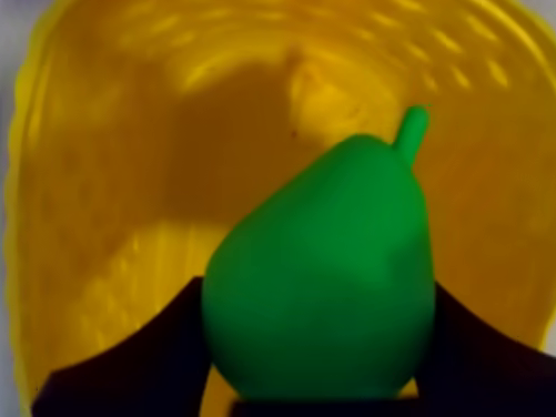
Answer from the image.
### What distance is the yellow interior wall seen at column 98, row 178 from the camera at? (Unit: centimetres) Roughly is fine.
About 15 cm.

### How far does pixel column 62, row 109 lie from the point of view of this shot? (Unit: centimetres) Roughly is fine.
About 12 cm.

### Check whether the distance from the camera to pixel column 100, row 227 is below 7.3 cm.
No.

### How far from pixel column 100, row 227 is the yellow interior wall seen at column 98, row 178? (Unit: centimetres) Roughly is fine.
About 2 cm.

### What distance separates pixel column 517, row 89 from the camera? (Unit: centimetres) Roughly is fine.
About 15 cm.

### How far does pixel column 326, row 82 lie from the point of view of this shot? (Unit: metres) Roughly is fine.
About 0.21 m.

